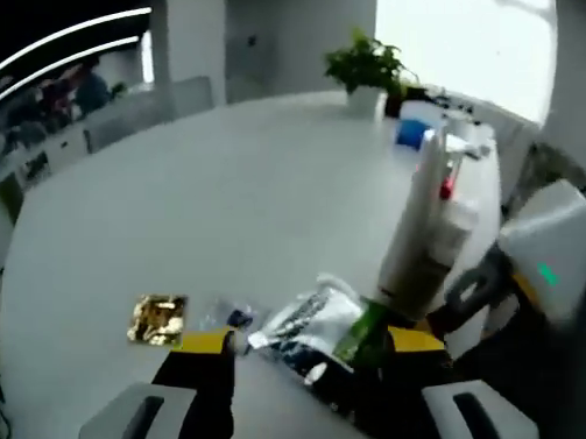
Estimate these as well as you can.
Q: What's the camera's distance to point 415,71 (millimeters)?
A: Roughly 1712 mm from the viewpoint.
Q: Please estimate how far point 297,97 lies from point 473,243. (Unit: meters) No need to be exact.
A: Just about 1.25 m.
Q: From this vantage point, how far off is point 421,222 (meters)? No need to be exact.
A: It's about 0.16 m away.
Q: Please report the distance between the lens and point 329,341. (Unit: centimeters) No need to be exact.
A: I'd say 20 cm.
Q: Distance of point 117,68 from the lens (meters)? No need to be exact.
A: The depth is 3.46 m.
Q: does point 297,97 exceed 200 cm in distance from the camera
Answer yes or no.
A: no
